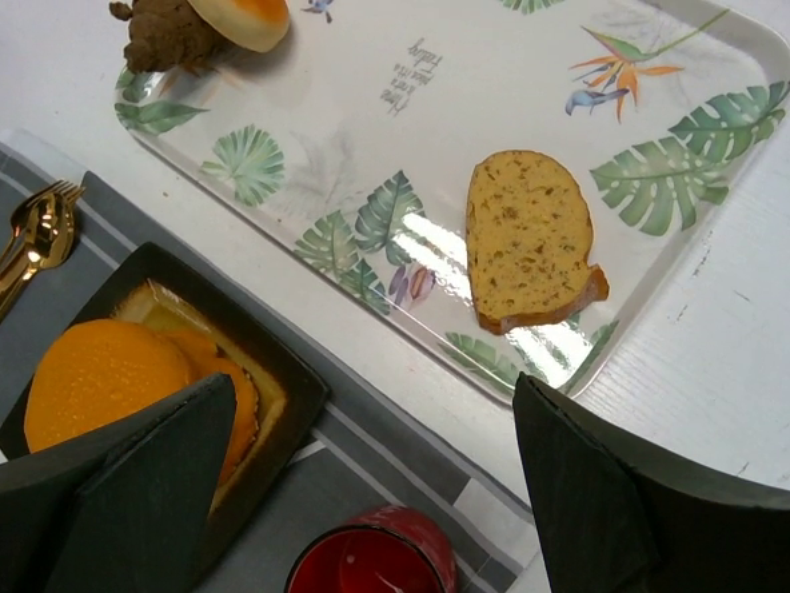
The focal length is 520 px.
[request] What's the along-axis gap between the gripper tips and the bread at (530,233) (cm)? Just the number.
[reply] 17.9
[request] Checking alignment with the plate at (152,290): does the arm go left or right?
[reply] left
[request] Teleop check — nudging the hand 40 centimeters forward, would it still be short of the plate at (152,290)?
[reply] Nope.
[request] Horizontally speaking, is the bread at (530,233) right of the tool tip?
[reply] Yep.
